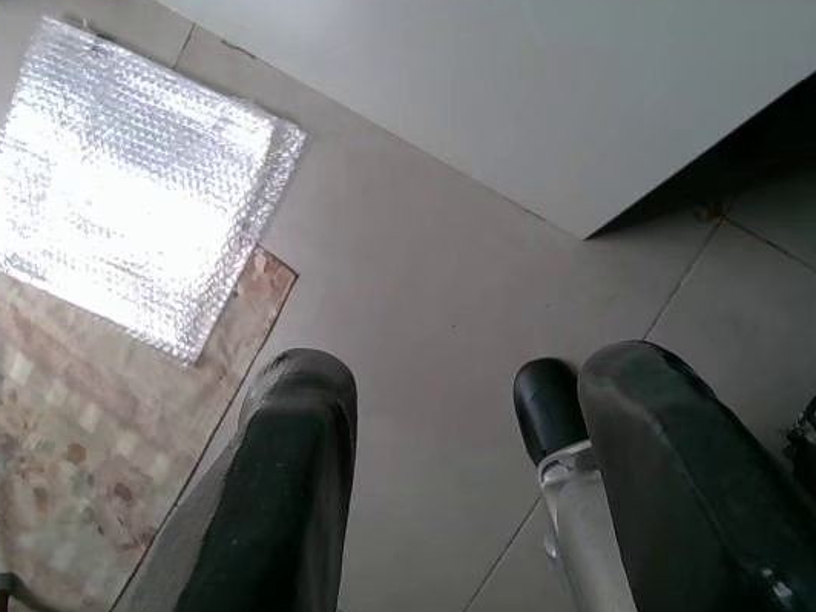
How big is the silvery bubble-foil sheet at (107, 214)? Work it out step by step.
True size: about 29.0 cm
Edge pixels: (65, 300), (177, 75)
Apparent size = sqrt((177 - 65)^2 + (300 - 75)^2) = 251 px
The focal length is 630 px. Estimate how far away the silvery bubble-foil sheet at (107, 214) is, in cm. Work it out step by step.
Depth = focal length * true size / apparent size = 630 * 29.0 / 251 = 72.8 cm
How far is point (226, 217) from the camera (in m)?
0.69
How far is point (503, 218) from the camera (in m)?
0.65
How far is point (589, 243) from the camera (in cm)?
64.5
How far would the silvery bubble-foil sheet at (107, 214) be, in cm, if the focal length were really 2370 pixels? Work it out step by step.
Depth = focal length * true size / apparent size = 2370 * 29.0 / 251 = 273.8 cm
